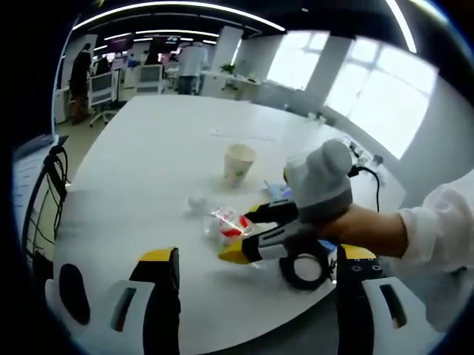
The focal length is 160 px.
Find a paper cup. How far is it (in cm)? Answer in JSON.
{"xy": [241, 163], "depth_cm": 32.3}
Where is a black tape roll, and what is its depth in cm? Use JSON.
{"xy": [318, 253], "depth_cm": 28.4}
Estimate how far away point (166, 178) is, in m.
0.323
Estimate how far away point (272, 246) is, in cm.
16.5
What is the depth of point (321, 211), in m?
0.153
